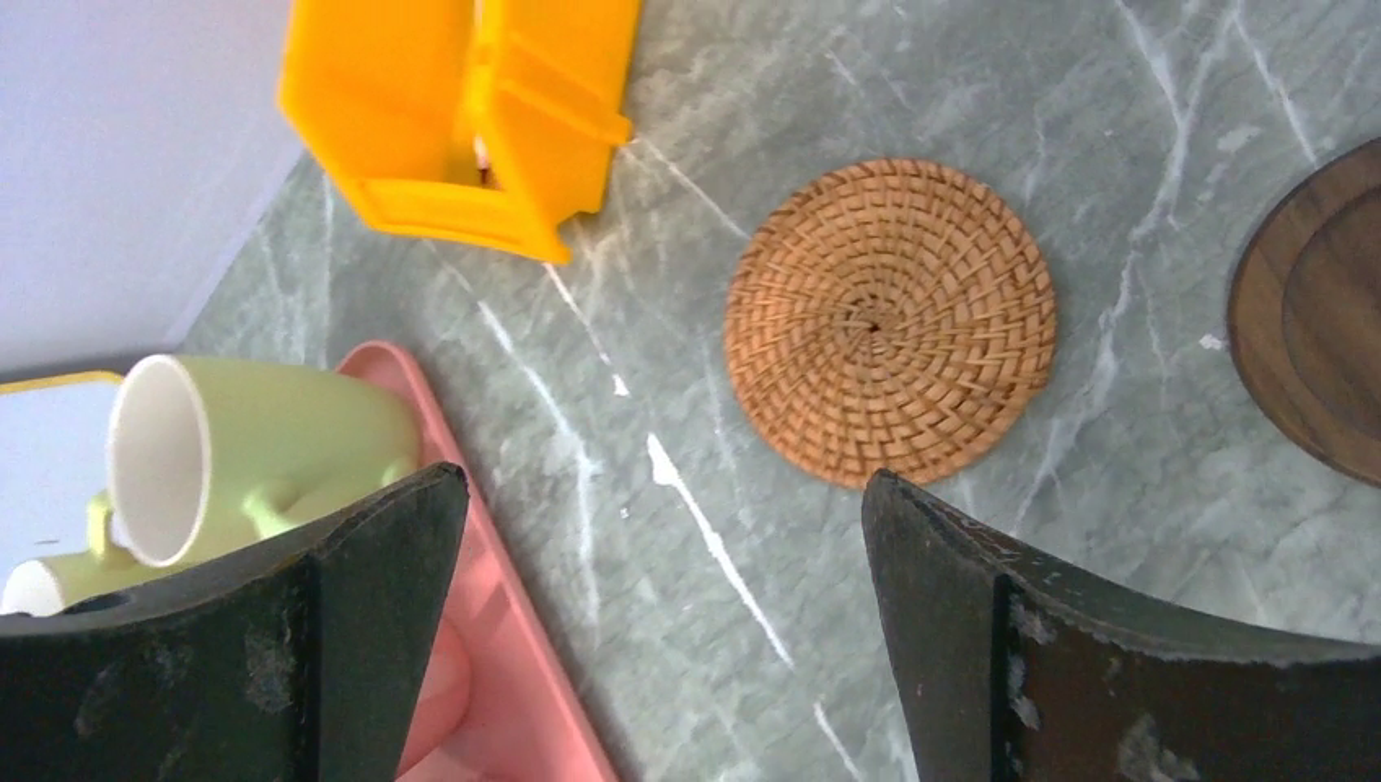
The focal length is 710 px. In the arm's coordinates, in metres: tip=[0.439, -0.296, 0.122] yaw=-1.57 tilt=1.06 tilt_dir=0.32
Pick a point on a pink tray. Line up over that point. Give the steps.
Pink tray: at (525, 740)
Going straight down, the gripper lands at: (818, 471)
Error right in the image ≈ -0.136 m
Error up in the image ≈ -0.119 m
Image right, in the arm's axes = (cos(yaw), sin(yaw)) = (cos(-1.57), sin(-1.57)) = (0.001, -1.000)
Image up, in the arm's axes = (-sin(yaw), cos(yaw)) = (1.000, 0.001)
Move = error right × image right + error up × image up = -0.136 × (0.001, -1.000) + (-0.119) × (1.000, 0.001) = (-0.119, 0.136) m
Goal = tip + move = (0.439, -0.296) + (-0.119, 0.136) = (0.320, -0.160) m
Distance to move = √((-0.119)² + 0.136²) = 0.181 m
Lined up before the move (within 0.02 m)? 0.181 ≥ 0.02, so no
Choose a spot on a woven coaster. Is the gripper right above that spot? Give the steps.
Woven coaster: at (889, 318)
Going straight down, the gripper lands at: (818, 471)
Error right in the image ≈ 0.025 m
Error up in the image ≈ 0.049 m
Image right, in the arm's axes = (cos(yaw), sin(yaw)) = (cos(-1.57), sin(-1.57)) = (0.001, -1.000)
Image up, in the arm's axes = (-sin(yaw), cos(yaw)) = (1.000, 0.001)
Move = error right × image right + error up × image up = 0.025 × (0.001, -1.000) + 0.049 × (1.000, 0.001) = (0.049, -0.025) m
Goal = tip + move = (0.439, -0.296) + (0.049, -0.025) = (0.488, -0.321) m
Distance to move = √(0.049² + (-0.025)²) = 0.055 m
Lined up (within 0.02 m)? 0.055 ≥ 0.02, so no
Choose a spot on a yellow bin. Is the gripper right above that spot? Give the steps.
Yellow bin: at (414, 77)
Going straight down, the gripper lands at: (818, 471)
Error right in the image ≈ -0.177 m
Error up in the image ≈ 0.172 m
Image right, in the arm's axes = (cos(yaw), sin(yaw)) = (cos(-1.57), sin(-1.57)) = (0.001, -1.000)
Image up, in the arm's axes = (-sin(yaw), cos(yaw)) = (1.000, 0.001)
Move = error right × image right + error up × image up = -0.177 × (0.001, -1.000) + 0.172 × (1.000, 0.001) = (0.172, 0.177) m
Goal = tip + move = (0.439, -0.296) + (0.172, 0.177) = (0.611, -0.119) m
Distance to move = √(0.172² + 0.177²) = 0.247 m
Lined up (within 0.02 m)? 0.247 ≥ 0.02, so no
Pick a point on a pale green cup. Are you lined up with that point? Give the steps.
Pale green cup: at (251, 443)
Going straight down, the gripper lands at: (818, 471)
Error right in the image ≈ -0.192 m
Error up in the image ≈ 0.007 m
Image right, in the arm's axes = (cos(yaw), sin(yaw)) = (cos(-1.57), sin(-1.57)) = (0.001, -1.000)
Image up, in the arm's axes = (-sin(yaw), cos(yaw)) = (1.000, 0.001)
Move = error right × image right + error up × image up = -0.192 × (0.001, -1.000) + 0.007 × (1.000, 0.001) = (0.007, 0.192) m
Goal = tip + move = (0.439, -0.296) + (0.007, 0.192) = (0.446, -0.104) m
Distance to move = √(0.007² + 0.192²) = 0.192 m
Lined up (within 0.02 m)? 0.192 ≥ 0.02, so no
